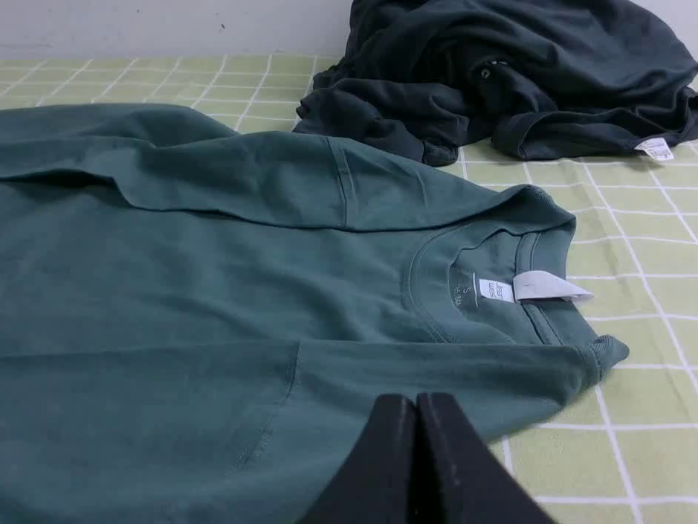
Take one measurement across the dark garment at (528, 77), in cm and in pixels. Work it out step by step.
Actual span ≈ 33.2 cm
Edge pixels: (315, 77), (693, 77)
Span in the image = 693 - 315 = 378 px
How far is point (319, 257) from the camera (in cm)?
42.6
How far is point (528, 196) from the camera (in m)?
0.46
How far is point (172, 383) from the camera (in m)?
0.33
